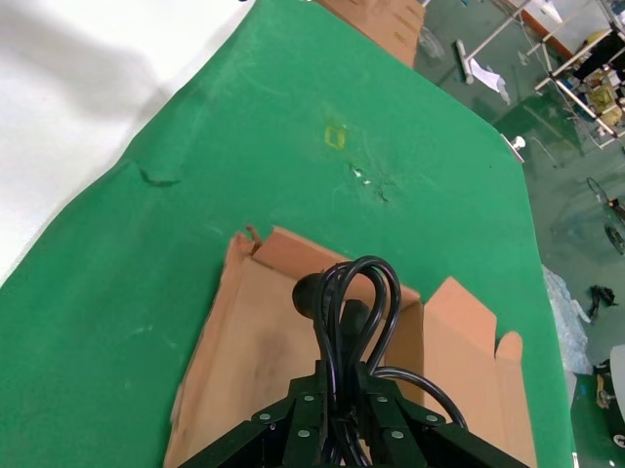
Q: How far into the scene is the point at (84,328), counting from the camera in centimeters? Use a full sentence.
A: The image puts the point at (84,328) at a depth of 28.2 cm.
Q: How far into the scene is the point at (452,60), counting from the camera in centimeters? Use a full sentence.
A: The image puts the point at (452,60) at a depth of 315.0 cm.
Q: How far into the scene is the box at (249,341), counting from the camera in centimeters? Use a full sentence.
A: The image puts the box at (249,341) at a depth of 33.9 cm.
